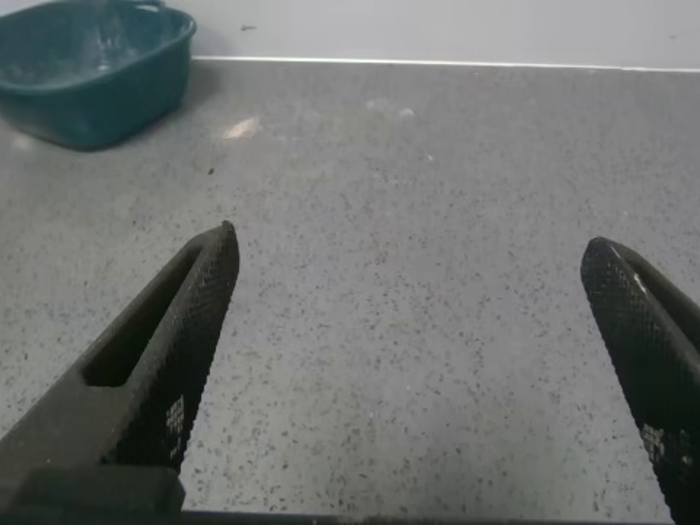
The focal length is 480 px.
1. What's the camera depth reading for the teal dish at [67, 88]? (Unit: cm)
roughly 40.6 centimeters
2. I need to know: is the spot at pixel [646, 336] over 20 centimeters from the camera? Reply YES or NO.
NO
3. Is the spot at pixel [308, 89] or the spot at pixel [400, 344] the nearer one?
the spot at pixel [400, 344]
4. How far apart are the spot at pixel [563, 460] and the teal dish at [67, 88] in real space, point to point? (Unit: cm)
roughly 46.0 centimeters
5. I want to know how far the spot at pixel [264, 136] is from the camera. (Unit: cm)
roughly 49.1 centimeters
